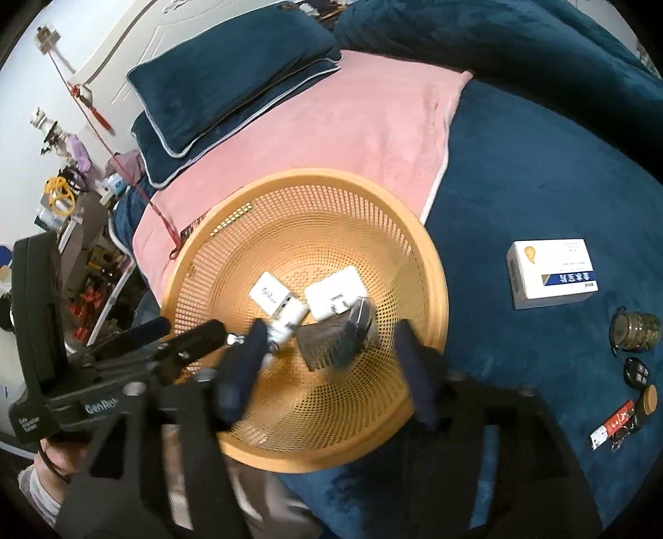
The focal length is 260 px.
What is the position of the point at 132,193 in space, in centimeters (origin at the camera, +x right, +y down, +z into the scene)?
(-59.2, -21.9, 58.7)

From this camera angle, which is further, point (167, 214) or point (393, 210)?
point (167, 214)

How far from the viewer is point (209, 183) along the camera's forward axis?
485mm

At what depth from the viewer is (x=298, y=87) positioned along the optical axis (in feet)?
1.913

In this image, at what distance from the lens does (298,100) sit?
0.563 m

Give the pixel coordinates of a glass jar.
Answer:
(636, 331)

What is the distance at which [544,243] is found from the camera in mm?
191

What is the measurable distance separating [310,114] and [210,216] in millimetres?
383

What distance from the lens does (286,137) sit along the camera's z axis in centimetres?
48.3

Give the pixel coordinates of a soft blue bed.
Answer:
[539, 174]

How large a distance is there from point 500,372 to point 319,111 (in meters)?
0.575

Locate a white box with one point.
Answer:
[551,271]

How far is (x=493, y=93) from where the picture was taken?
0.372 m

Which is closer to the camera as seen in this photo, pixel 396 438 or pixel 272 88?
pixel 396 438

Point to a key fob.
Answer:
(638, 372)

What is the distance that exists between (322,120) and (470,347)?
49.2 centimetres

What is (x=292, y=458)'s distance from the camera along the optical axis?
0.139 m

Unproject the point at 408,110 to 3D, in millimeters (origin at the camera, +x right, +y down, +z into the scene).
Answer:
(156, -297, 407)

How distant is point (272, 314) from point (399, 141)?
32.7 cm

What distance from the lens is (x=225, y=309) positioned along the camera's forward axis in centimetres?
30.7

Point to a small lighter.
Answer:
(611, 425)

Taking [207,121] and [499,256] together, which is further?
[207,121]
